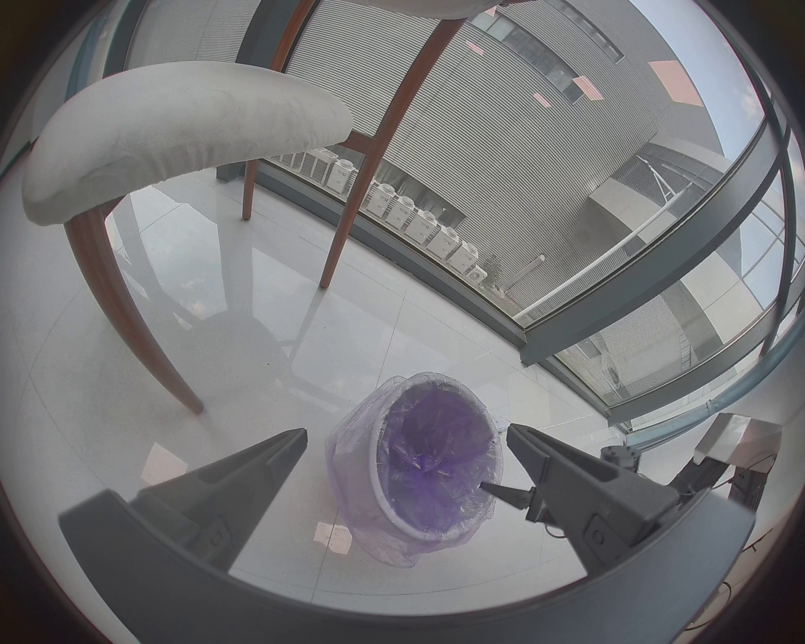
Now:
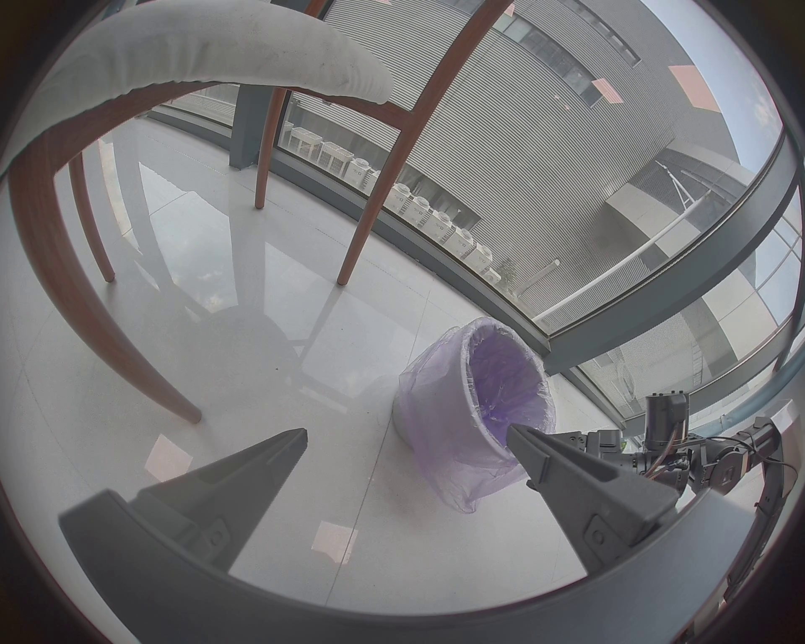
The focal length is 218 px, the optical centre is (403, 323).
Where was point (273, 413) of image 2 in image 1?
[266, 405]
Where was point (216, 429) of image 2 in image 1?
[215, 421]
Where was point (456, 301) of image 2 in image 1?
[434, 299]
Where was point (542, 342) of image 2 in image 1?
[518, 335]
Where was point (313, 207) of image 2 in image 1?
[296, 216]
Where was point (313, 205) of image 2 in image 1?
[296, 213]
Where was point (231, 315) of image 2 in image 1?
[224, 319]
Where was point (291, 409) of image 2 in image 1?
[281, 401]
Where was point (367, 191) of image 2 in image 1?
[345, 199]
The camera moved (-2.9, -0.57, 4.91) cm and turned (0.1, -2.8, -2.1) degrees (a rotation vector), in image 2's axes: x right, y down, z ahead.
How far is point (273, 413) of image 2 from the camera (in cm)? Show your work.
Same point in image 1: (266, 405)
Lens distortion: too large to triangulate
Estimated depth: about 33.0 cm
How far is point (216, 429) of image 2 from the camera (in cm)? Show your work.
Same point in image 1: (215, 421)
Lens distortion: too large to triangulate
Estimated depth: about 26.5 cm
